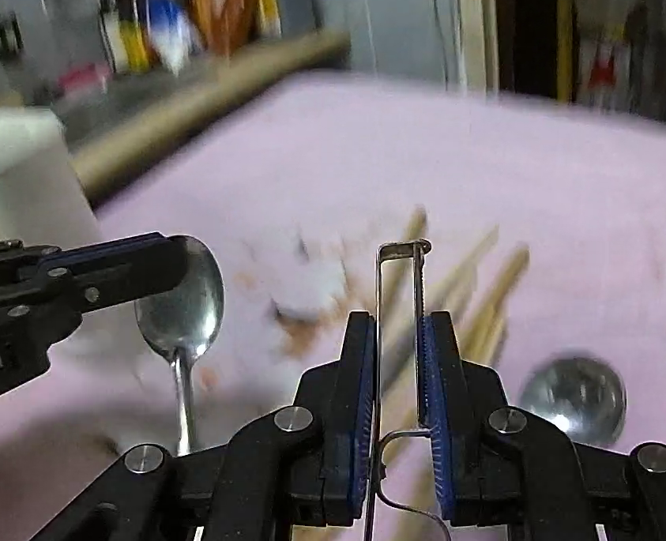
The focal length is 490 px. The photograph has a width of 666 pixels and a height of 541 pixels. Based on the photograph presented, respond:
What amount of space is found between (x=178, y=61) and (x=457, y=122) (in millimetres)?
607

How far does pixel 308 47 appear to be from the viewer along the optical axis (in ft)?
2.422

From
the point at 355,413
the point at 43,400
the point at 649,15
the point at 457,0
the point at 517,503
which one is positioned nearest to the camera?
the point at 517,503

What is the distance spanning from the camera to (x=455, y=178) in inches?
13.11

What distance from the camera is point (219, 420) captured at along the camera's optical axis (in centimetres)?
21.6

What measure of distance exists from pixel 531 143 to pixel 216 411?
0.299 meters

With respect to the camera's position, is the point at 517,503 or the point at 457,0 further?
the point at 457,0

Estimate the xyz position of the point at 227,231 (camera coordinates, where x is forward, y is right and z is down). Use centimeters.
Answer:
(33.9, -7.5, -2.7)

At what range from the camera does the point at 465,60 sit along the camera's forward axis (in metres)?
0.725

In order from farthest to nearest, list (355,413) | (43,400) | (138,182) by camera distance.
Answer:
(138,182), (43,400), (355,413)

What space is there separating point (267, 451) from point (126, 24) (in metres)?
0.929

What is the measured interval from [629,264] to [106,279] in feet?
0.821

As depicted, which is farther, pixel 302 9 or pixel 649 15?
pixel 649 15

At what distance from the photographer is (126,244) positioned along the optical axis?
0.510 feet

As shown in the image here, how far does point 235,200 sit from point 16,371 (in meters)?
0.284

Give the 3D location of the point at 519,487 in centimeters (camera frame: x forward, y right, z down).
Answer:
(6.7, 2.8, 3.5)

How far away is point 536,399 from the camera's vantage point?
168mm

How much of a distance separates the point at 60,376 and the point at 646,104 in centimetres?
157.8

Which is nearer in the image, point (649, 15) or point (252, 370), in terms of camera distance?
point (252, 370)

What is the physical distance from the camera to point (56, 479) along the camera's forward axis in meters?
0.196

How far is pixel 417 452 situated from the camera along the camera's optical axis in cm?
18.6

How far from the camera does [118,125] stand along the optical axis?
1.955 feet

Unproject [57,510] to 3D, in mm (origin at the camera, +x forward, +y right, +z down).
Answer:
(182, -131, 117)
